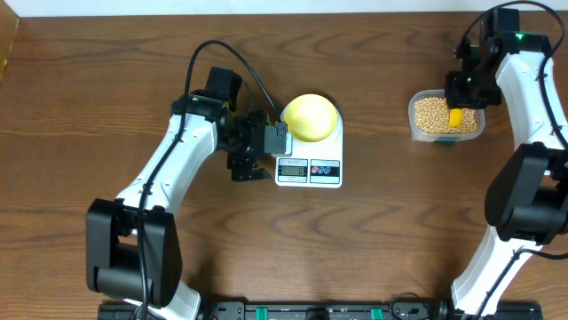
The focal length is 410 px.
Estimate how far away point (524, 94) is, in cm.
54.5
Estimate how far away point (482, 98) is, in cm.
76.1
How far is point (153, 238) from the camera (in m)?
0.438
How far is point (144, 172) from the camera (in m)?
0.497
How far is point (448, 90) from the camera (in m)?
0.784
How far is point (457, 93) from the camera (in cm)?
78.2
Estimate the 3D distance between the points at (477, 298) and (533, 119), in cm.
29.4
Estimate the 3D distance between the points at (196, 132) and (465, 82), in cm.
51.3
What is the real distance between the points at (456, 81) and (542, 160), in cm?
34.9
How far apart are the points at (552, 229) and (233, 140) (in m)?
0.487
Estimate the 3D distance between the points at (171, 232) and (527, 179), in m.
0.424
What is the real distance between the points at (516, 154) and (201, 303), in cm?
54.4
